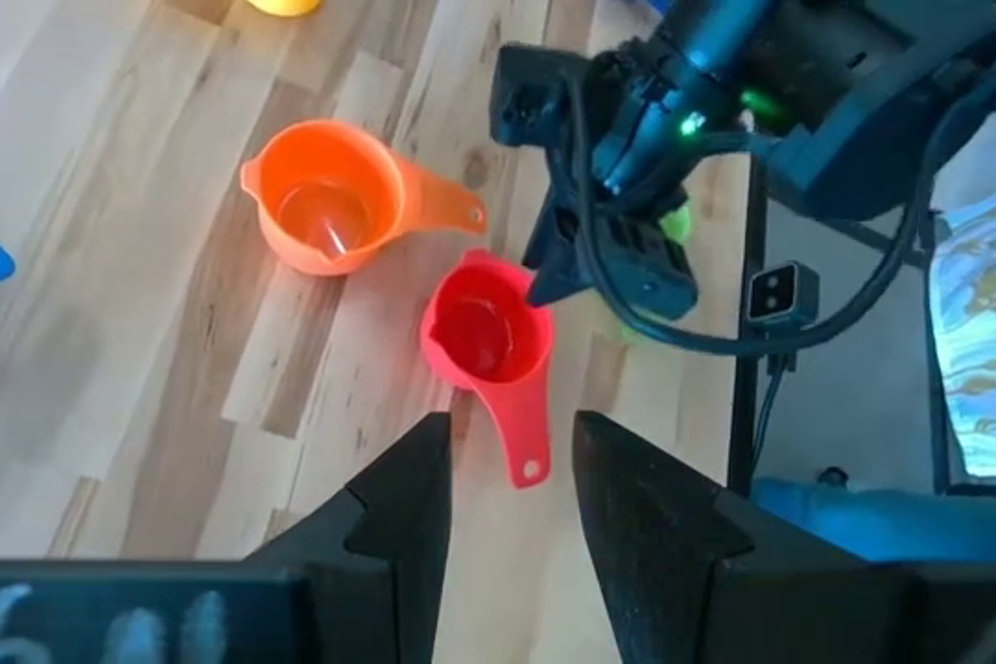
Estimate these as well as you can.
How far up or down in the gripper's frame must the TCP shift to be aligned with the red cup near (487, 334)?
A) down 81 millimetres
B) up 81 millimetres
A
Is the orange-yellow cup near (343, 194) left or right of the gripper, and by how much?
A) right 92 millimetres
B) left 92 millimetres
B
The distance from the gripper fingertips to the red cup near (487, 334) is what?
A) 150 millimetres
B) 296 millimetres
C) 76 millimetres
B
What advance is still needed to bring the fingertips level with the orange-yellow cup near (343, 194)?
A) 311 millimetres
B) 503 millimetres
A
